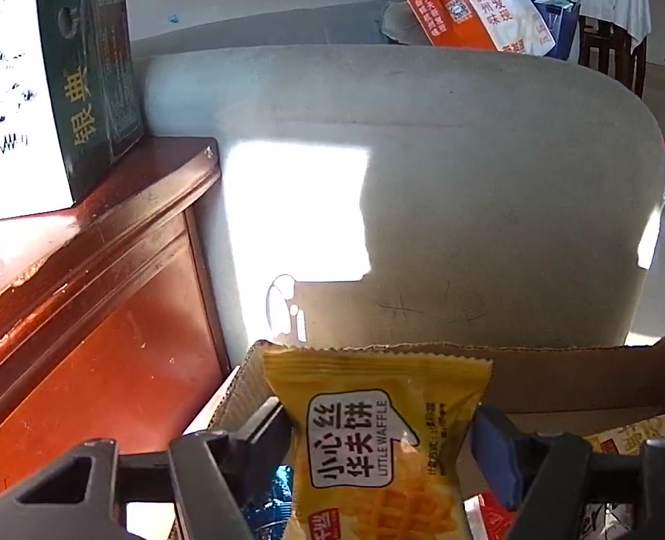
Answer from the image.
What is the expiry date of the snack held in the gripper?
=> The expiry date cannot be determined from this photo.
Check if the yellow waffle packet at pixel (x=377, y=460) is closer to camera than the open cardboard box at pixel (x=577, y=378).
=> Yes.
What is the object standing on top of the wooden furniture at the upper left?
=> It is a dark green and white box with gold Chinese characters on its side.
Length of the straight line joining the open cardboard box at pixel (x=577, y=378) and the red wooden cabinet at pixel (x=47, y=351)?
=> Around 31.0 centimetres.
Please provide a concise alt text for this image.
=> A gripper holds a yellow waffle packet above an open cardboard box, beside a reddish-brown wooden cabinet.
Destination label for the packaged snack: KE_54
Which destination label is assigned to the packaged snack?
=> The destination label assigned to the packaged snack is KE_54.
